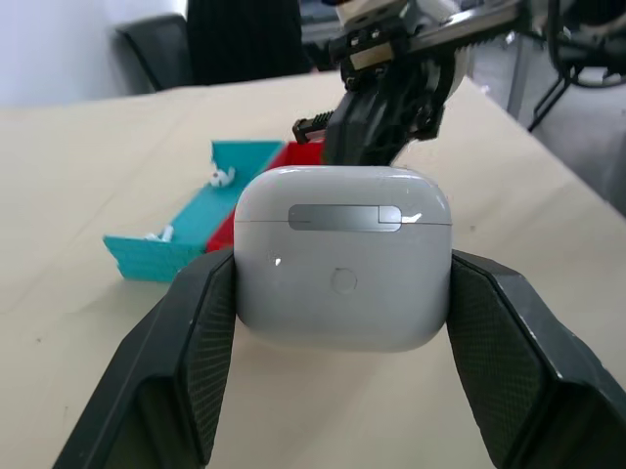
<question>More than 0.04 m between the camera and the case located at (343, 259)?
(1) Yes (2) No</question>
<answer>(1)</answer>
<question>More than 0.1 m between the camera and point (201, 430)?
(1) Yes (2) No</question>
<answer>(2)</answer>
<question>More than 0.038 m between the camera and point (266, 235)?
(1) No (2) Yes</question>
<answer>(2)</answer>
